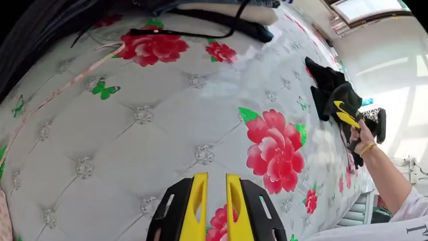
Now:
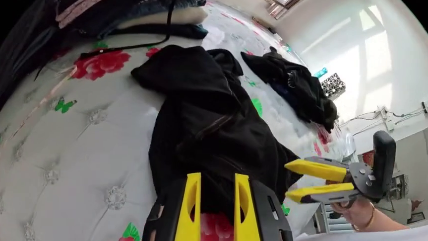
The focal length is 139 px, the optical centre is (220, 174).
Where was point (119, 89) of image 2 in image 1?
[172, 86]
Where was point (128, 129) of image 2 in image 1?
[176, 138]
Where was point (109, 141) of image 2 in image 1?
[154, 147]
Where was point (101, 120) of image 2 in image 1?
[147, 120]
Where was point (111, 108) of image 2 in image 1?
[160, 108]
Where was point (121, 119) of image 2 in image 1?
[170, 124]
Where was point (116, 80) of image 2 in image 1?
[169, 73]
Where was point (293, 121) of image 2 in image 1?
[329, 155]
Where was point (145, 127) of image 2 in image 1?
[193, 141]
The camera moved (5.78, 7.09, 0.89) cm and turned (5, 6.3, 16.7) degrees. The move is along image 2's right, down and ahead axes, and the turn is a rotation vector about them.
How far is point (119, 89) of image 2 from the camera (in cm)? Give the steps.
Match in image 1: (172, 86)
Lens distortion: too large to triangulate
Estimated depth: about 22.8 cm
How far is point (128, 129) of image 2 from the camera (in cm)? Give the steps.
Match in image 1: (176, 138)
Lens distortion: too large to triangulate
Estimated depth: about 22.5 cm
